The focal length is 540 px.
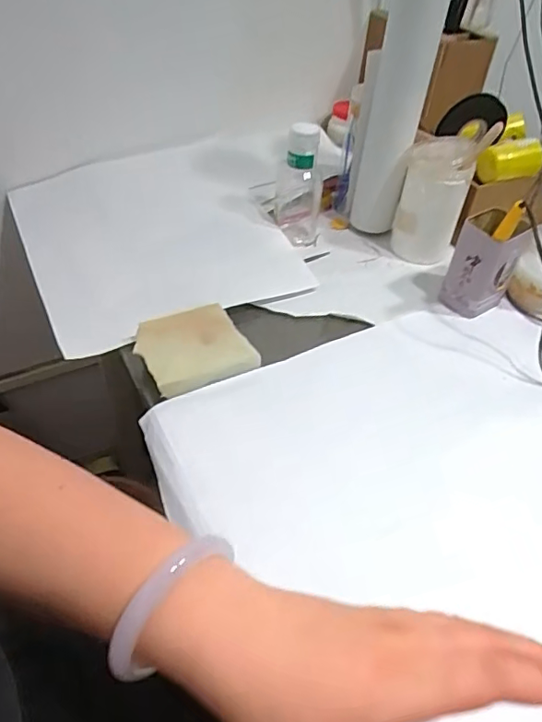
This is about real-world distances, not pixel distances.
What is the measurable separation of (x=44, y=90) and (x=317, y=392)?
0.525 metres

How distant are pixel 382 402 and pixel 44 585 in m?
0.404

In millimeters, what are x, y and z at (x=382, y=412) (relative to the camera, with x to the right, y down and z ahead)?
(124, 56, 595)

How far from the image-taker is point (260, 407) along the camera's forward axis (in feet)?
1.948

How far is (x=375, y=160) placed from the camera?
74.9 cm

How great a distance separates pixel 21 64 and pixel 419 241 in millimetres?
545

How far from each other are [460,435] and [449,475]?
45 millimetres

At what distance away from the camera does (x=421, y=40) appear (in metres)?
0.602

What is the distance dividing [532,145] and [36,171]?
0.770 m

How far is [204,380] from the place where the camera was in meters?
0.569

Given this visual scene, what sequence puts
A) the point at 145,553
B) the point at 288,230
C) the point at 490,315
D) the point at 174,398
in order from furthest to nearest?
the point at 288,230 → the point at 490,315 → the point at 174,398 → the point at 145,553

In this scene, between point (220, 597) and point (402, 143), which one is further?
point (402, 143)

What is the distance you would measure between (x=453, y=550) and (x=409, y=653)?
12.03 inches

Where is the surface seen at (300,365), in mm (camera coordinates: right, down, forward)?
(34, 5, 618)

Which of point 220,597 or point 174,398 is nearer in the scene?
point 220,597

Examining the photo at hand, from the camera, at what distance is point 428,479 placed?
1.844 ft

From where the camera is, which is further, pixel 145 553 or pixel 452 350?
pixel 452 350

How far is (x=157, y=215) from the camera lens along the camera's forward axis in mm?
839

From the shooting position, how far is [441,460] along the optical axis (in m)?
0.567

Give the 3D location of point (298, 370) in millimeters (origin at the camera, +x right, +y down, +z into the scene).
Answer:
(31, 11, 614)

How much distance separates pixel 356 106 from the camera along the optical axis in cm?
73.2

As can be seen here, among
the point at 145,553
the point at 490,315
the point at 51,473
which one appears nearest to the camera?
the point at 145,553

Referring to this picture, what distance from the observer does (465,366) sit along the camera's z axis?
62.5 centimetres
